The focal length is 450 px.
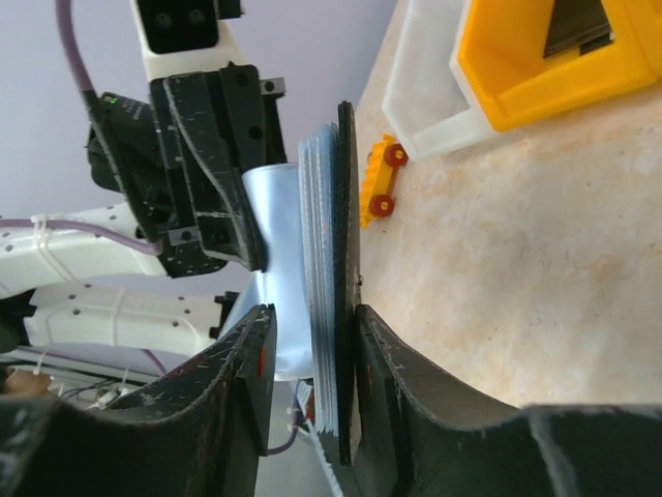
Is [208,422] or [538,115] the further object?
[538,115]

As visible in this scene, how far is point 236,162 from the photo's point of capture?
0.759ft

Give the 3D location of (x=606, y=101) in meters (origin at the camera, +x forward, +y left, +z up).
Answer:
(0.304, -0.187, 0.099)

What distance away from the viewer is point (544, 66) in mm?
359

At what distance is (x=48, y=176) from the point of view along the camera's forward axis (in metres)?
0.70

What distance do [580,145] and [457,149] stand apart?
11.4 centimetres

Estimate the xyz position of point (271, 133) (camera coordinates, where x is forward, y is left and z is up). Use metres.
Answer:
(0.275, 0.037, 0.071)

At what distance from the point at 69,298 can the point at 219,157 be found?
12.98 inches

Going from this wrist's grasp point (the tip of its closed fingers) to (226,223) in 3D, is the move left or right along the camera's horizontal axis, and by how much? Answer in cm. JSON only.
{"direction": "left", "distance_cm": 5.4}

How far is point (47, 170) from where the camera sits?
0.69 metres

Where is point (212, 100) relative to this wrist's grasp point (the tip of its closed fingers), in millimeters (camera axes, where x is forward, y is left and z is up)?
(95, 58, 102)

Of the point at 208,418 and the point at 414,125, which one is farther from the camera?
the point at 414,125

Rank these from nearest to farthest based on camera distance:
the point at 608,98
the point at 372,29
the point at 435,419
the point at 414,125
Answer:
the point at 435,419 < the point at 608,98 < the point at 414,125 < the point at 372,29

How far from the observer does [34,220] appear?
0.40 metres

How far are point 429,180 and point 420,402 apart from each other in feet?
1.42

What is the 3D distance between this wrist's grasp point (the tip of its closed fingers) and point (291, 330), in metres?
0.04

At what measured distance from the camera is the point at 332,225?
0.13 meters

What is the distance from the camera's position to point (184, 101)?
238mm

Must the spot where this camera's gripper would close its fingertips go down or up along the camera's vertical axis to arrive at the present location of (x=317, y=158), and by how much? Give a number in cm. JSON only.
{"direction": "up", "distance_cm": 4.8}

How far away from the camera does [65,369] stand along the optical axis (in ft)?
2.48

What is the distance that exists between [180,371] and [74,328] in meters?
0.44

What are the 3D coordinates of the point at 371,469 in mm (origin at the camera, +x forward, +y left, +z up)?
(107, -10, -53)

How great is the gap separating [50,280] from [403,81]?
39.2cm

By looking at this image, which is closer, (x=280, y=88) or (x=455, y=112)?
(x=280, y=88)

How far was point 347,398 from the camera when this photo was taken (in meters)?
0.13

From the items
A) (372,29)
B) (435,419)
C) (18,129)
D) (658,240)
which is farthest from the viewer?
(372,29)
